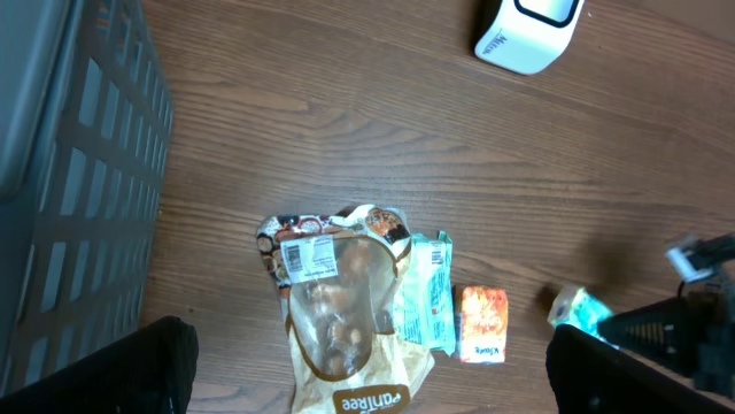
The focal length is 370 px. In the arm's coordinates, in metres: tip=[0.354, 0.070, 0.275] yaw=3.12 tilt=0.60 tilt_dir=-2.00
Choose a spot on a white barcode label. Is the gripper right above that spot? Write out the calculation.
White barcode label: pixel (310, 260)
Spot straight below the gripper: (294, 269)
Gap right in the image ≈ 0.014 m
Gap up in the image ≈ 0.008 m
Image right, in the arm's axes = (cos(yaw), sin(yaw)) = (cos(3.12), sin(3.12)) = (-1.000, 0.022)
Image up, in the arm's axes = (-sin(yaw), cos(yaw)) = (-0.022, -1.000)
Move = gap right × image right + gap up × image up = 0.014 × (-1.000, 0.022) + 0.008 × (-0.022, -1.000) = (-0.014, -0.008) m
New position = tip + move = (0.354, 0.070) + (-0.014, -0.008) = (0.340, 0.062) m
Distance to move = √((-0.014)² + (-0.008)²) = 0.016 m
Lined up (within 0.02 m)? 0.016 < 0.02, so yes
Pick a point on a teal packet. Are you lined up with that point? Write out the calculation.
Teal packet: pixel (422, 303)
Spot straight below the gripper: (294, 269)
Gap right in the image ≈ 0.127 m
Gap up in the image ≈ -0.035 m
Image right, in the arm's axes = (cos(yaw), sin(yaw)) = (cos(3.12), sin(3.12)) = (-1.000, 0.022)
Image up, in the arm's axes = (-sin(yaw), cos(yaw)) = (-0.022, -1.000)
Move = gap right × image right + gap up × image up = 0.127 × (-1.000, 0.022) + (-0.035) × (-0.022, -1.000) = (-0.126, 0.038) m
New position = tip + move = (0.354, 0.070) + (-0.126, 0.038) = (0.228, 0.108) m
Distance to move = √((-0.126)² + 0.038²) = 0.132 m
Lined up (within 0.02 m)? 0.132 ≥ 0.02, so no
